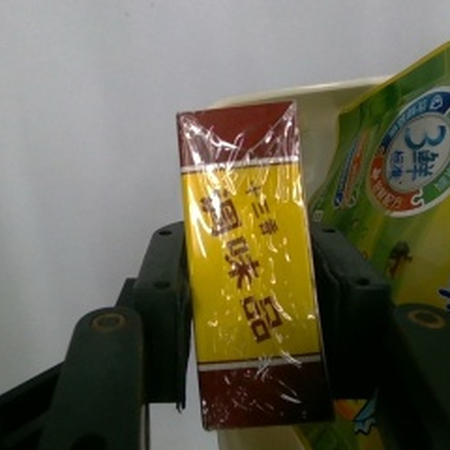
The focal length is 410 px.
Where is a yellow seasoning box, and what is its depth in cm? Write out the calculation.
Pixel: (263, 389)
Edge pixels: (235, 107), (268, 424)
Size in the image = sqrt((268 - 235)^2 + (424 - 107)^2) = 319 px
True size ≈ 6.3 cm
Distance from the camera = focal length * true size / size in the image = 410 * 6.3 / 319 = 8.1 cm
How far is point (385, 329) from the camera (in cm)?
7.1
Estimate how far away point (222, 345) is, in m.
0.08
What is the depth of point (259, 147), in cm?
8.4
